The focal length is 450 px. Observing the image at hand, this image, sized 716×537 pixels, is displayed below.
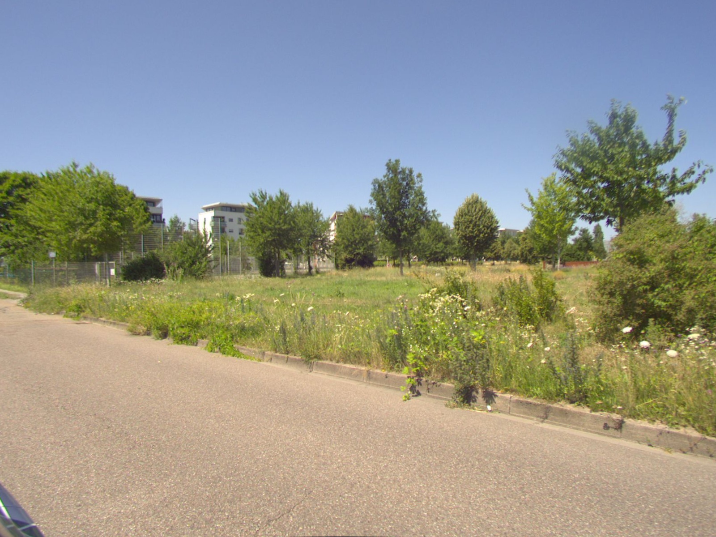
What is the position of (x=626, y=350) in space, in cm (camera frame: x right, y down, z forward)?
(377, 112, 641)

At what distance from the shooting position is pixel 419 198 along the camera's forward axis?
35.4m

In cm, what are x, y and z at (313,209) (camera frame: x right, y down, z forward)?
(-626, -799, 6224)

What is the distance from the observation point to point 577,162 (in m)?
13.5

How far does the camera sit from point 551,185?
98.7ft

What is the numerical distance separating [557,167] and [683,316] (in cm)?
788

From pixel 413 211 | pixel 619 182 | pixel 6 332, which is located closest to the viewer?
pixel 6 332

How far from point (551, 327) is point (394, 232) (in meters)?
26.9

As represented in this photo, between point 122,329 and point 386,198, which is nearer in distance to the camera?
point 122,329

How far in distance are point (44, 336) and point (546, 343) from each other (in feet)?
36.3

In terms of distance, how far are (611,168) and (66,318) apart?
56.3 feet

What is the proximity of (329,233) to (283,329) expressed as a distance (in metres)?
51.6

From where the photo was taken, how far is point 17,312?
17.8 meters

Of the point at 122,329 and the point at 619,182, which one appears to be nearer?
the point at 122,329

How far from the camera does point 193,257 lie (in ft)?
104

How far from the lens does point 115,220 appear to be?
2699 cm

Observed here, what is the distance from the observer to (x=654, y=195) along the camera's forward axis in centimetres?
1120

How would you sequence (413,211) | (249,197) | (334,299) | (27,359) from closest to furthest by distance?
1. (27,359)
2. (334,299)
3. (413,211)
4. (249,197)

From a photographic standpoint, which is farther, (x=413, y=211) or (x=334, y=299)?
(x=413, y=211)

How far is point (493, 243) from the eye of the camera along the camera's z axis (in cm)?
4589

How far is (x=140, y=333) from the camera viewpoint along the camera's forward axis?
10.6m

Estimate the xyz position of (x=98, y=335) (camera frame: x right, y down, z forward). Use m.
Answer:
(-6.37, 1.59, 10.76)

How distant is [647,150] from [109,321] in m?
15.3
